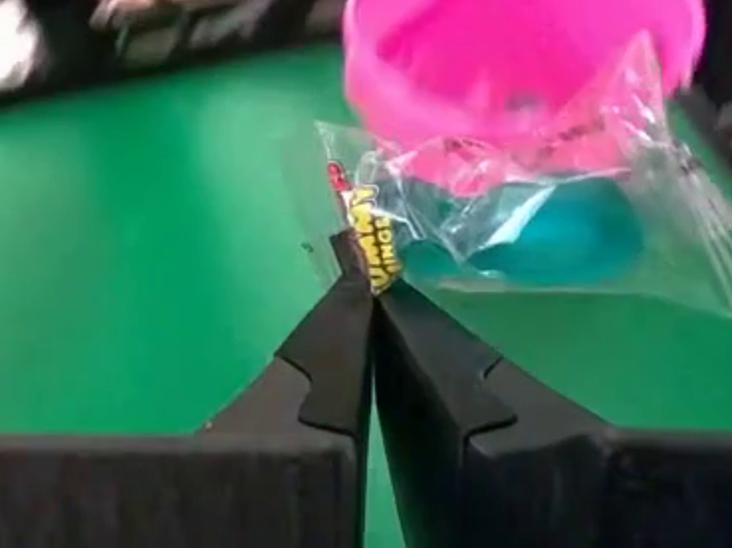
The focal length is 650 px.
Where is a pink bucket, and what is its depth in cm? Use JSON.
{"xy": [500, 10], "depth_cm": 34.6}
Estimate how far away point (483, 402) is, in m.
0.06
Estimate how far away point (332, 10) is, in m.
0.45
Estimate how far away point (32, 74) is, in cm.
44.4
